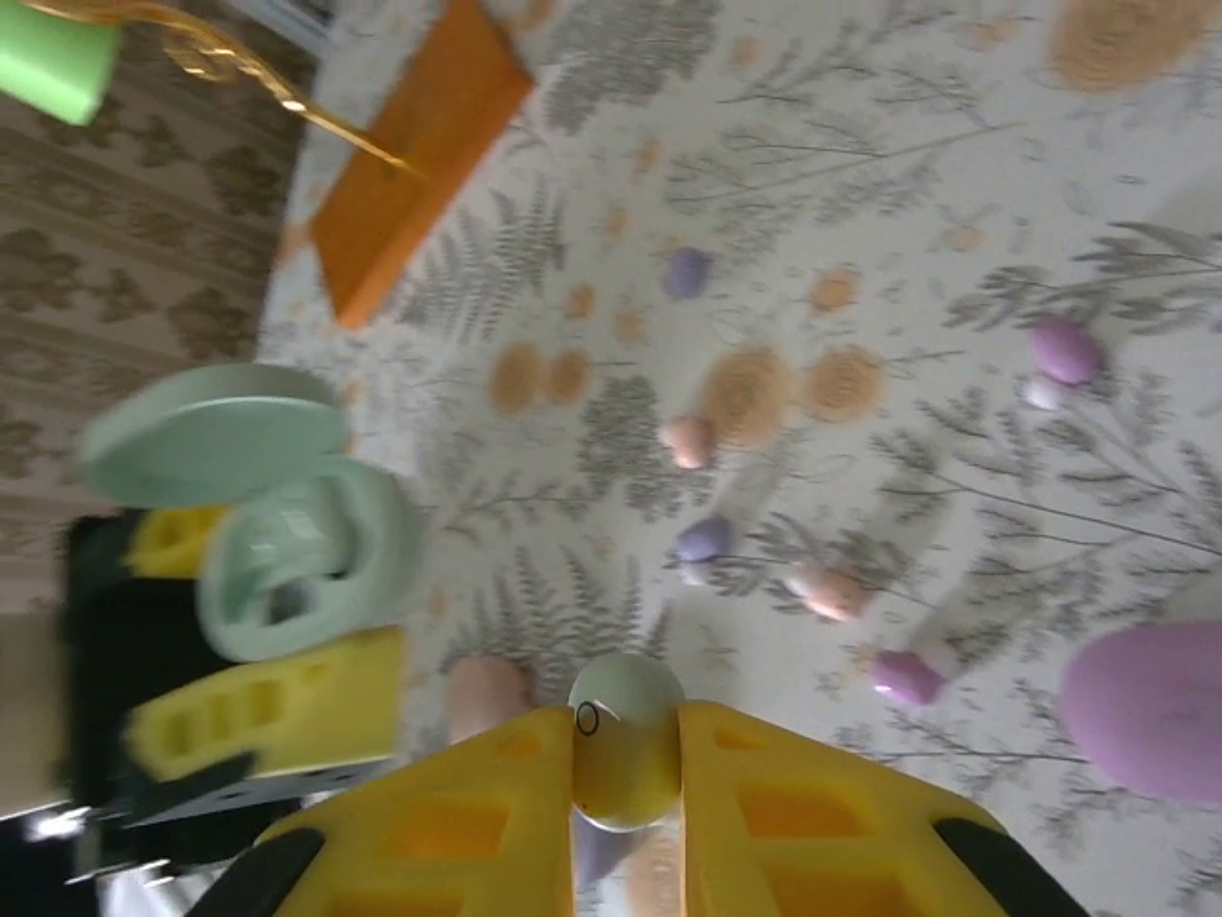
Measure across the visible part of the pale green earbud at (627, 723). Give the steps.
Real span ≈ 2.1 cm
Edges: (627, 656), (627, 831)
Apparent span = 831 - 656 = 175 px
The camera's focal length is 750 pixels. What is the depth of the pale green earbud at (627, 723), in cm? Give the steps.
Distance = focal length × real span / apparent span = 750 × 2.1 / 175 = 9.0 cm
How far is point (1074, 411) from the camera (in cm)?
22.3
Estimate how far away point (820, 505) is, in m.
0.273
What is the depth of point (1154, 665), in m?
0.179
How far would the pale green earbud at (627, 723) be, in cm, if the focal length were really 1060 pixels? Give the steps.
Distance = focal length × real span / apparent span = 1060 × 2.1 / 175 = 12.7 cm
